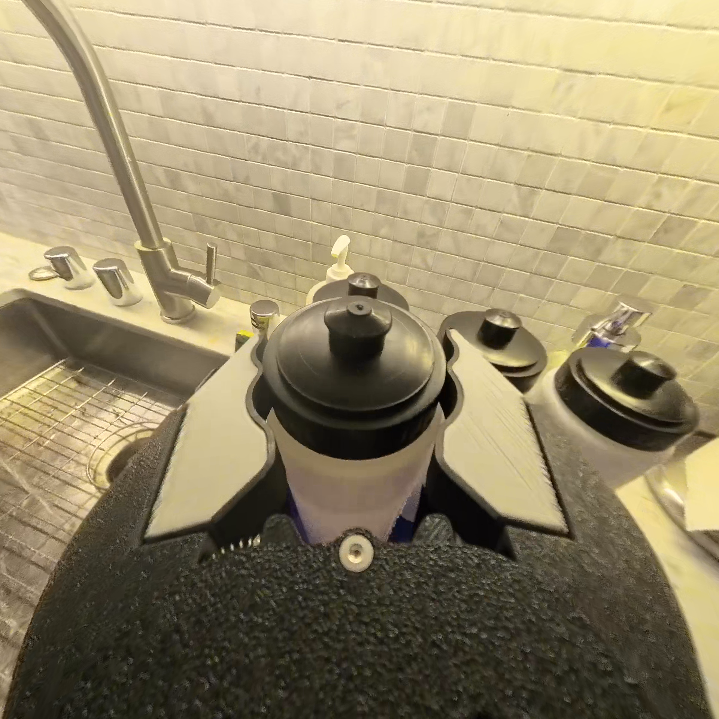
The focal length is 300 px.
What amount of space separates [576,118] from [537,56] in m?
0.06

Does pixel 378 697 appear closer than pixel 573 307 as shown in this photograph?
Yes

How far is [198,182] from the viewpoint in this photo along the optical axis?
1.359 feet

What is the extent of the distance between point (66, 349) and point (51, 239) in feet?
0.71

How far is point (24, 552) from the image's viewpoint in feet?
1.29

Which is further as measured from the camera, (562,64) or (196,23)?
(196,23)

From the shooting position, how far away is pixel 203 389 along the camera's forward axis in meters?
0.09

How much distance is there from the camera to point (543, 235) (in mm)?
323

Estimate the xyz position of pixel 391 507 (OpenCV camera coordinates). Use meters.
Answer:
(0.014, 0.062, 0.126)

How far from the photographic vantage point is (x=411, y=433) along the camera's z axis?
9.8 cm

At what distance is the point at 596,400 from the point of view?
0.16m

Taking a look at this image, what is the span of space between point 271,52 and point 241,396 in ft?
1.25

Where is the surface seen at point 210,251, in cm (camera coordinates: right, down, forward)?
(-19.3, -14.0, 39.0)

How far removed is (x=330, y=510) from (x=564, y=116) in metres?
0.36

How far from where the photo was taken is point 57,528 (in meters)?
0.41

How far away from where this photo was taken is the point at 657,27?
0.22 metres

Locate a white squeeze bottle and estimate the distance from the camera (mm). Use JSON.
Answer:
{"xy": [350, 470], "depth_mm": 101}

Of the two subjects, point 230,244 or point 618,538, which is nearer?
point 618,538
